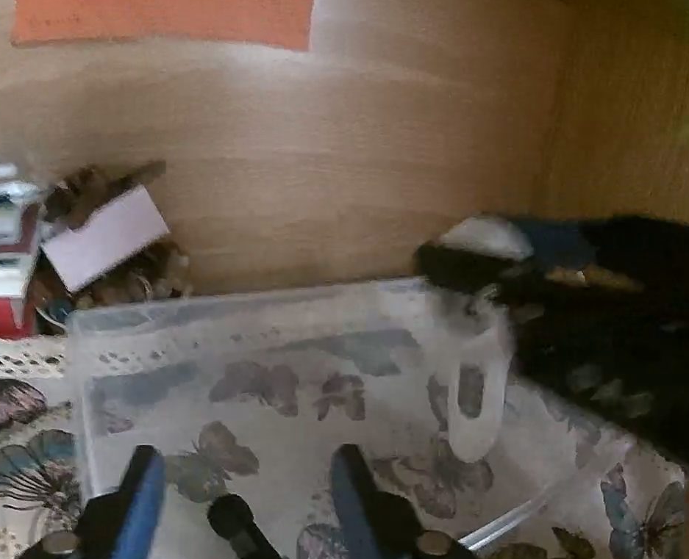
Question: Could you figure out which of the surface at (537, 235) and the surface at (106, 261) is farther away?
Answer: the surface at (106, 261)

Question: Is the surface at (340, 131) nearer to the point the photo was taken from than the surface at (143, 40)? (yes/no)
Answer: no

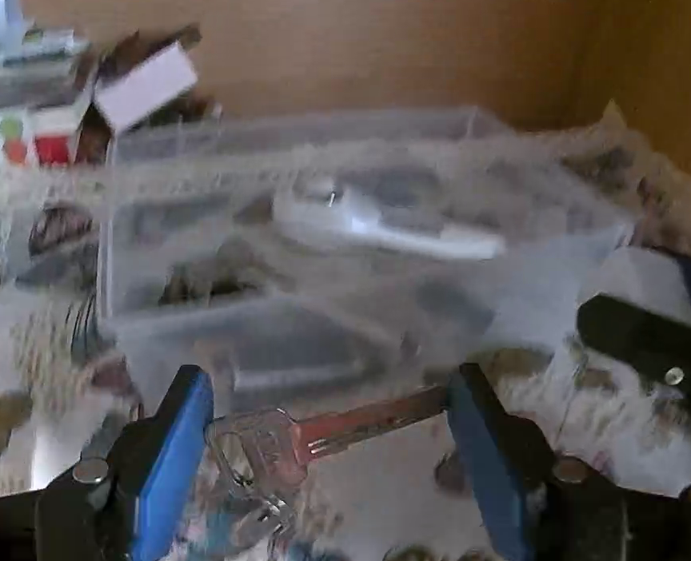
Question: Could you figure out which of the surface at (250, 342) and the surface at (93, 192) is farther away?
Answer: the surface at (93, 192)

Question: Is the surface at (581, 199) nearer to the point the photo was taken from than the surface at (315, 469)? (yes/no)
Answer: no

